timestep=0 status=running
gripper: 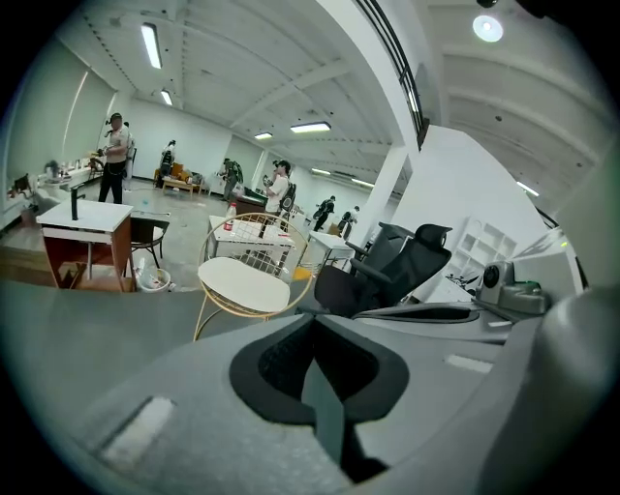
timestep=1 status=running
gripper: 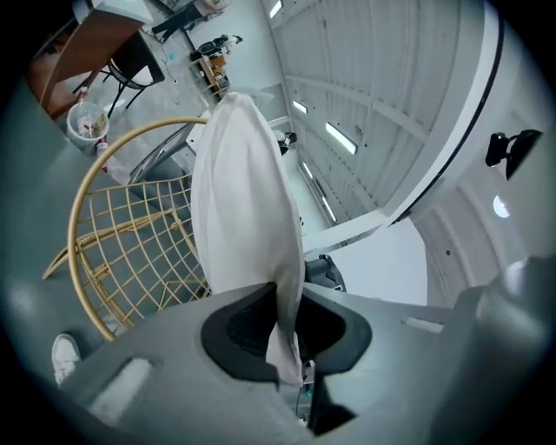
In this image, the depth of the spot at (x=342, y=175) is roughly 3.36 m.
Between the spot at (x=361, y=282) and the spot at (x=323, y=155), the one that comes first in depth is the spot at (x=361, y=282).
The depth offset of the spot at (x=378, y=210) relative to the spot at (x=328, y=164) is -2.06 m.
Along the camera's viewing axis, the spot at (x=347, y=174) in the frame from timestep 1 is 3.13 m out.
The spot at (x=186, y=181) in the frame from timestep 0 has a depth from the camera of 2.87 m.
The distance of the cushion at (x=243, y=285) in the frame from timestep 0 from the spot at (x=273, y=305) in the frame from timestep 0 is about 0.14 m.
